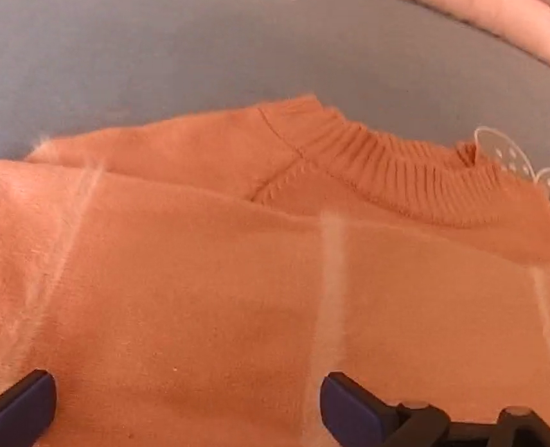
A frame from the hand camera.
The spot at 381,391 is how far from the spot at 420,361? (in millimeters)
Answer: roughly 25 mm
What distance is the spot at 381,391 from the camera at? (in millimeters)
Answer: roughly 171 mm
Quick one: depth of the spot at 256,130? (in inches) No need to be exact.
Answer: roughly 11 in
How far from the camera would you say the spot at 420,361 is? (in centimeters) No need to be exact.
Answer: roughly 19 cm
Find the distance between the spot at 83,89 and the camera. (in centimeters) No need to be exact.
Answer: roughly 28 cm
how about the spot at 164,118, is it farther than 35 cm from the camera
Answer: no
